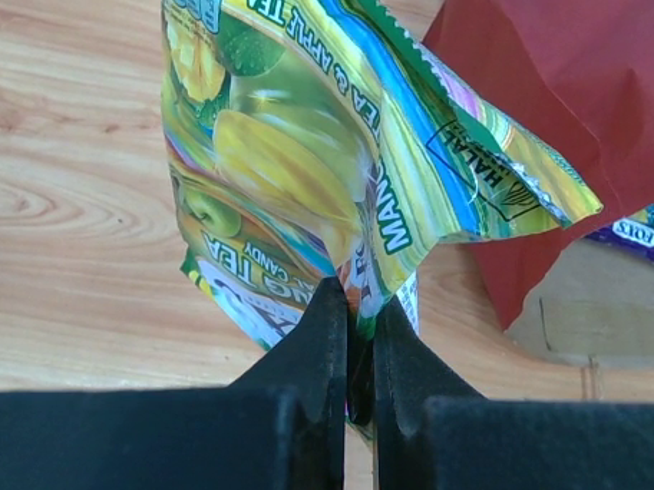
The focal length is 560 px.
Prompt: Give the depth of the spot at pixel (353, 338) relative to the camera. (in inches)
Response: 4.4 in.

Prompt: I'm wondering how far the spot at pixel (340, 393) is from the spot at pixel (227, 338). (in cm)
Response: 30.5 cm.

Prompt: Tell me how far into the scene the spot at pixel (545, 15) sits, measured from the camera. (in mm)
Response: 316 mm.

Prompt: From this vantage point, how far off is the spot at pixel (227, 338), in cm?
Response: 37.7 cm.

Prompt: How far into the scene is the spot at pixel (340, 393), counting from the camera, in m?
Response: 0.082 m.

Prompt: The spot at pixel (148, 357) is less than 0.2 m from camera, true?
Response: No.

